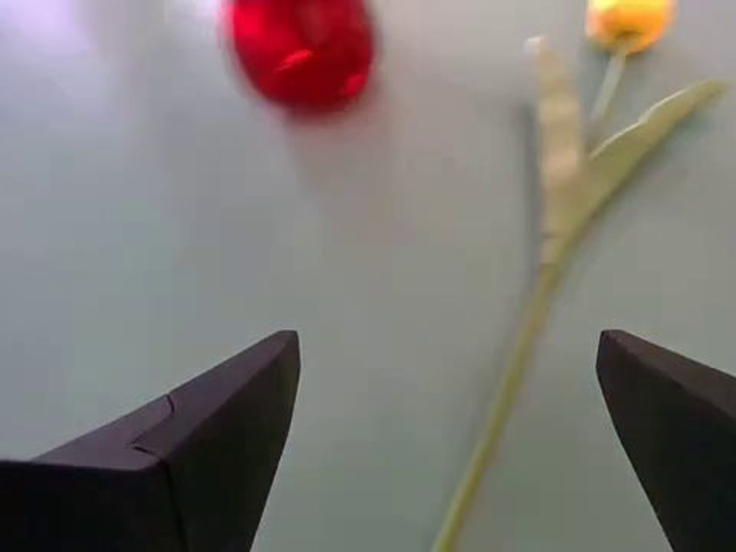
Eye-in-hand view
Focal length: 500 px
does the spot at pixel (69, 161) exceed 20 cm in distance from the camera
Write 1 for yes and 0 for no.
1
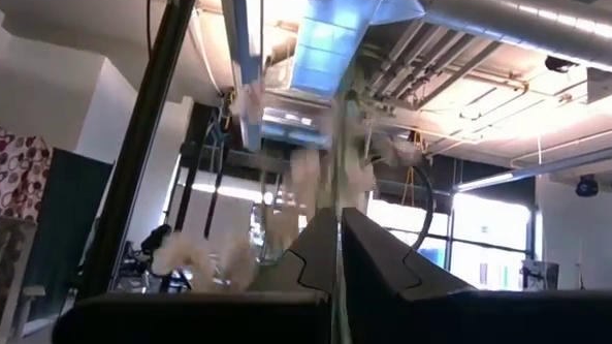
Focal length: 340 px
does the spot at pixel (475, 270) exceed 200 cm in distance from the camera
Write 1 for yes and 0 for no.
1
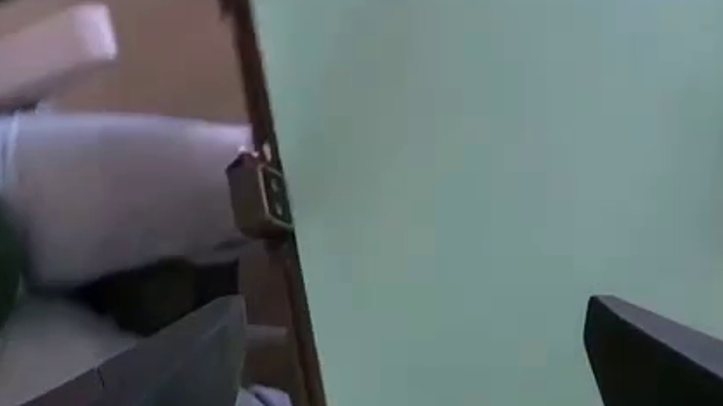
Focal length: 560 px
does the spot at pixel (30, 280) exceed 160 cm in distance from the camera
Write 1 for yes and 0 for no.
0
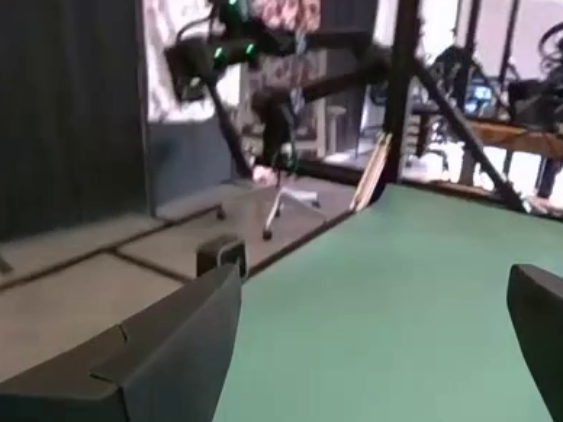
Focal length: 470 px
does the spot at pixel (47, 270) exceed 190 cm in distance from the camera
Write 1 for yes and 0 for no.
1
